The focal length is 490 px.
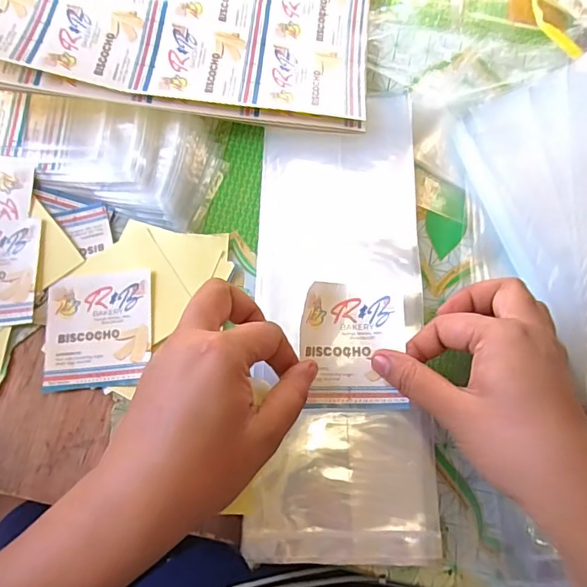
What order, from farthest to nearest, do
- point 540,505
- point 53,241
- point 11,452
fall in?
1. point 53,241
2. point 11,452
3. point 540,505

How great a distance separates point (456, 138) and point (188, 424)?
0.27 meters

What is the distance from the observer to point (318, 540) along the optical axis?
0.916 feet

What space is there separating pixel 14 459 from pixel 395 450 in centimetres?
23.0

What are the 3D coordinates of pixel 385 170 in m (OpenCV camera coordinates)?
(0.064, -0.085, 0.339)

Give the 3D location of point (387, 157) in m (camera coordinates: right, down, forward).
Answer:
(0.066, -0.095, 0.340)

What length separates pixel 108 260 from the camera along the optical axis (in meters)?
0.33

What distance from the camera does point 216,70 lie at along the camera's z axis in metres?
0.34

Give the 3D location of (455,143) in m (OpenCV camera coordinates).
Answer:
(0.116, -0.107, 0.349)

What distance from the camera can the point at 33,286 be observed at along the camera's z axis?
0.32 metres

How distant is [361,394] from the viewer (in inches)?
11.12

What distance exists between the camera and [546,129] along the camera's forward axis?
332 mm

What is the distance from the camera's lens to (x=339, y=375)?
285 mm

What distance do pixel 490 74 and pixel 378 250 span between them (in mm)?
178

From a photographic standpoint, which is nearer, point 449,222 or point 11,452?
point 11,452

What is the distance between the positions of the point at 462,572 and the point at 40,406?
0.27 meters

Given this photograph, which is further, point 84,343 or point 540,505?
point 84,343

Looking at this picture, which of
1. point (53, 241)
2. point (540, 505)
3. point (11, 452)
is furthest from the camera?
point (53, 241)

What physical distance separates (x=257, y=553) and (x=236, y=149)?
0.27 metres

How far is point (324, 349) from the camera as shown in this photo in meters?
0.29

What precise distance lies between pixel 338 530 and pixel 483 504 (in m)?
0.09

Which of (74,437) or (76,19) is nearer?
(74,437)

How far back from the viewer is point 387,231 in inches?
12.88
